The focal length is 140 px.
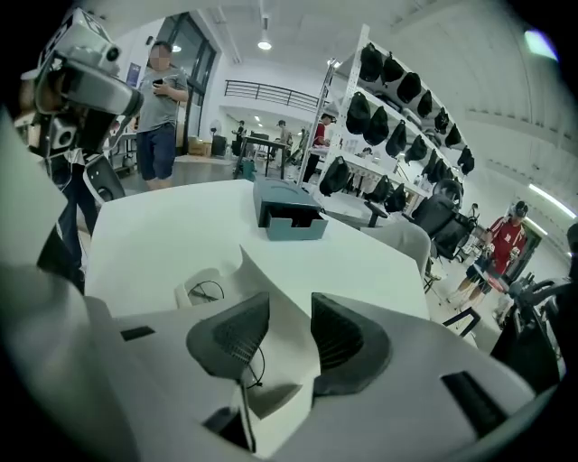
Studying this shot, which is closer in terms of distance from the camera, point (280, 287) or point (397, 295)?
point (280, 287)

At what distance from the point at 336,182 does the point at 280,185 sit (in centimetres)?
51.3

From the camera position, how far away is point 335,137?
72.6cm

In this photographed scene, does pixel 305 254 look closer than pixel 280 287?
No

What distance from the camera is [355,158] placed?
2.637 ft

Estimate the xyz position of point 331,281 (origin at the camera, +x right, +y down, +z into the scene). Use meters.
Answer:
(0.076, 0.097, 0.232)

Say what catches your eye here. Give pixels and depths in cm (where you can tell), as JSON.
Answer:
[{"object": "raised white lid", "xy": [272, 285], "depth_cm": 19.7}, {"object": "teal box", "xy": [286, 217]}]

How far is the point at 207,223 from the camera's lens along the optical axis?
0.29 metres

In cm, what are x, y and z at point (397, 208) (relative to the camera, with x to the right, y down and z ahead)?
(89.5, -15.6, 96.0)

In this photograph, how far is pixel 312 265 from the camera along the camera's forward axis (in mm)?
257

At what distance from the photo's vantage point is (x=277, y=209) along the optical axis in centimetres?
31.8

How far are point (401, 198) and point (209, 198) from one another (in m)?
1.30

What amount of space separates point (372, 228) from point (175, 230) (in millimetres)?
994

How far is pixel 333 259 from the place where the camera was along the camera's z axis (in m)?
0.29

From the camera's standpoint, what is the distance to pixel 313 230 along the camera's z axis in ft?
1.03

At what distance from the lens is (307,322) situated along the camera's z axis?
15.6 cm

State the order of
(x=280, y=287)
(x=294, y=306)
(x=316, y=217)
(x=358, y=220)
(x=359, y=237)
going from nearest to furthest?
(x=294, y=306) < (x=280, y=287) < (x=316, y=217) < (x=359, y=237) < (x=358, y=220)

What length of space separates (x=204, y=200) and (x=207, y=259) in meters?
0.25
